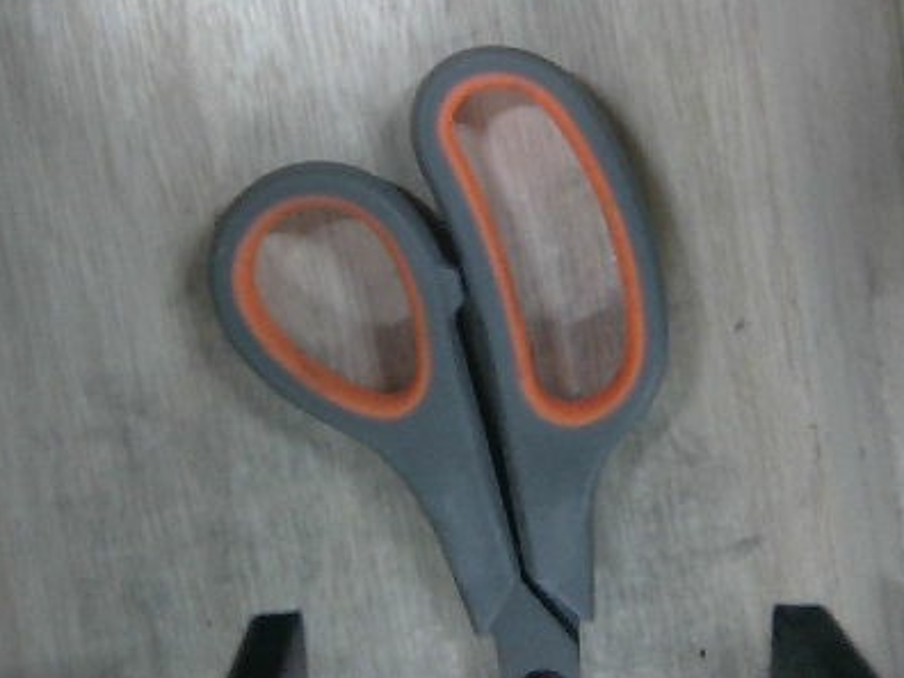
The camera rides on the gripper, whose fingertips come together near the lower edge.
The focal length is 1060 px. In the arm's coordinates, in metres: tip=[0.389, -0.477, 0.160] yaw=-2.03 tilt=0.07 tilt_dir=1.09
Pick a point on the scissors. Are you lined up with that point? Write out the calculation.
Scissors: at (501, 448)
Where the gripper would land: (537, 572)
Gap right in the image ≈ -0.007 m
Gap up in the image ≈ 0.022 m
Image right, in the arm's axes = (cos(yaw), sin(yaw)) = (cos(-2.03), sin(-2.03)) = (-0.443, -0.896)
Image up, in the arm's axes = (-sin(yaw), cos(yaw)) = (0.896, -0.443)
Move = gap right × image right + gap up × image up = -0.007 × (-0.443, -0.896) + 0.022 × (0.896, -0.443) = (0.023, -0.003) m
New position = tip + move = (0.389, -0.477) + (0.023, -0.003) = (0.412, -0.480) m
Distance to move = √(0.023² + (-0.003)²) = 0.023 m
Lined up (within 0.02 m)? 0.023 ≥ 0.02, so no
